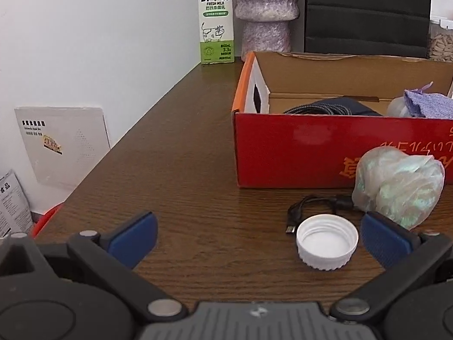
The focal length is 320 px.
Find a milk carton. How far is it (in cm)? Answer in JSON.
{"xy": [216, 13], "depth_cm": 62.6}
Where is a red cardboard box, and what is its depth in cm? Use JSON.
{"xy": [305, 148], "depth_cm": 25.1}
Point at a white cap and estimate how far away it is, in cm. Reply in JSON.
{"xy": [327, 243], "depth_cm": 19.9}
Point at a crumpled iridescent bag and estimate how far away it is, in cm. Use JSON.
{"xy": [398, 187], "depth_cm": 20.2}
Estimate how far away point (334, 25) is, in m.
0.596
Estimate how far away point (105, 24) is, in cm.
75.8
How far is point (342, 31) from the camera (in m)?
0.598
